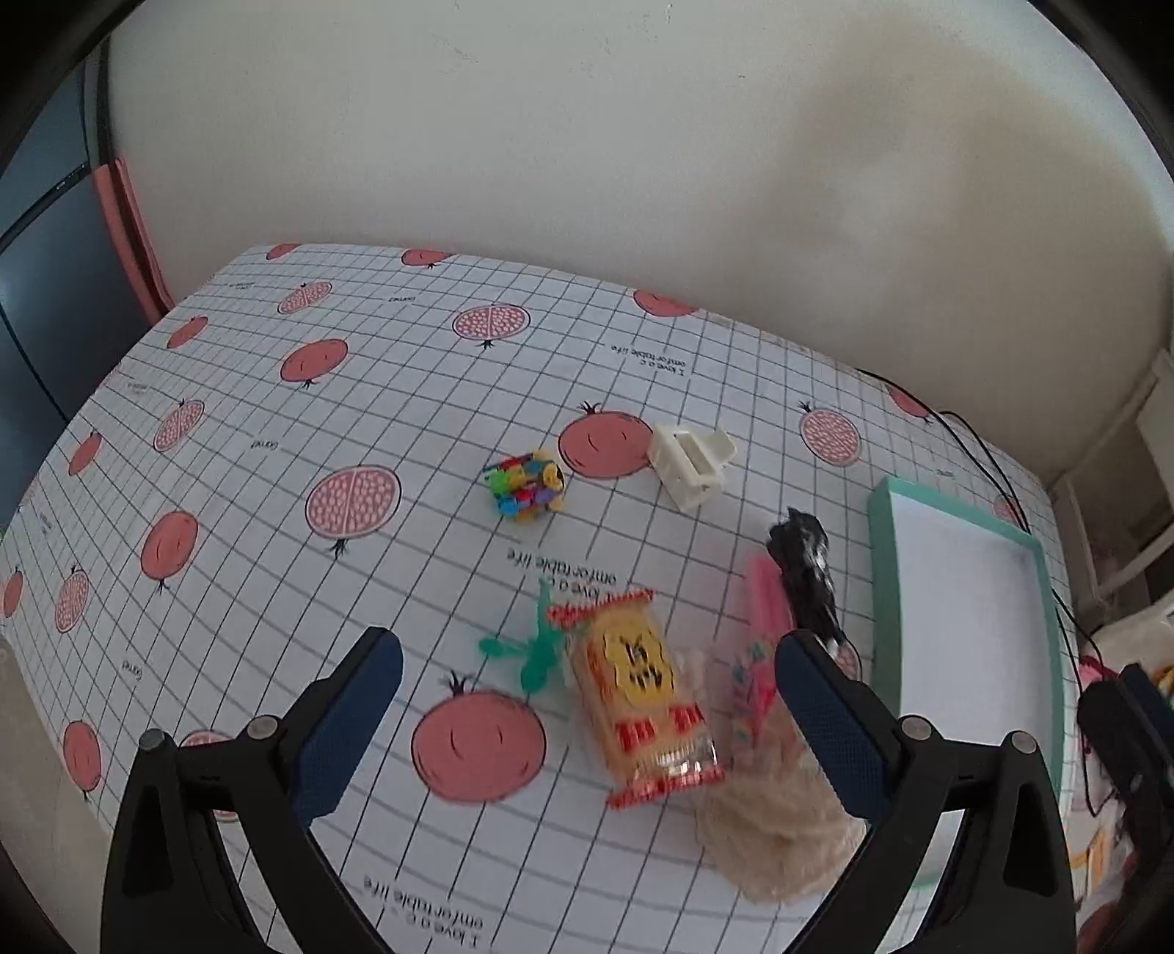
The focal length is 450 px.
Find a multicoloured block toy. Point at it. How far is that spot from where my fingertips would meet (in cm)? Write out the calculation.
Where the fingertips would meet: at (584, 621), depth ≈ 13.1 cm
Multicoloured block toy: at (527, 485), depth ≈ 25.7 cm
Ahead = object depth − fingertip depth = 25.7 − 13.1 = 12.6 cm
Right of the fingertips ≈ -3.3 cm
Down from the fingertips ≈ -4.6 cm
Straight-line distance = √(ahead² + right² + down²) = √(12.6² + (-3.3)² + (-4.6)²) = 13.8 cm
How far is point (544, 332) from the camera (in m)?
0.388
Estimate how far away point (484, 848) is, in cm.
17.5
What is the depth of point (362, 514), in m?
0.274
